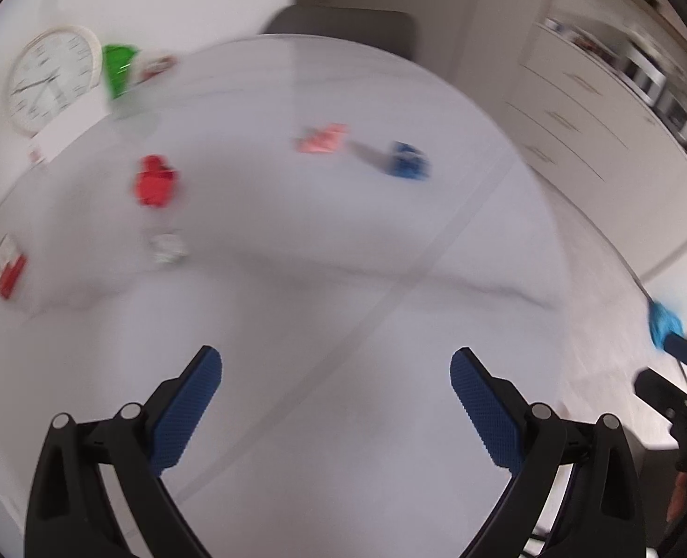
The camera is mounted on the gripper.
[INFO] depth of pixel (x=305, y=234): 11.4 inches.
[INFO] depth to pixel (x=455, y=471): 7.9 inches.
[INFO] line length pixel (x=305, y=234) to pixel (x=407, y=225): 4.4 inches.
[INFO] farther from camera (pixel (x=571, y=232) vs pixel (x=379, y=295)): Pixel (x=571, y=232).
[INFO] depth of pixel (x=238, y=503): 6.9 inches.
[INFO] nearer of pixel (x=360, y=355) and pixel (x=407, y=225): Pixel (x=360, y=355).
